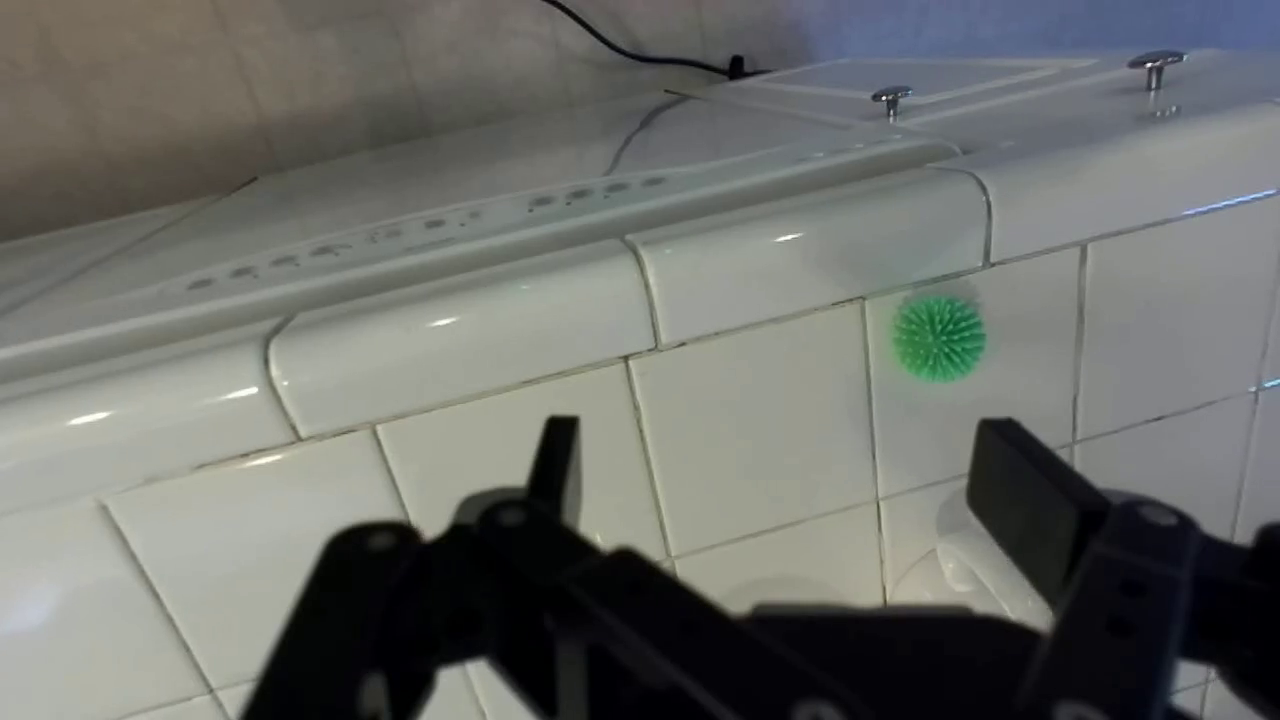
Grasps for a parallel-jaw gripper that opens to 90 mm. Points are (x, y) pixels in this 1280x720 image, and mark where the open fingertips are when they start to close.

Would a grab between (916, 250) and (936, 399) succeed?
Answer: Yes

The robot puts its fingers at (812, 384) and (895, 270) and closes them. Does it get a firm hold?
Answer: No

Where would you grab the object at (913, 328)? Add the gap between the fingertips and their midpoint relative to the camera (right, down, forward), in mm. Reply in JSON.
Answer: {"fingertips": [[883, 379], [964, 280]], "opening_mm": 57, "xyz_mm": [128, -14, 335]}

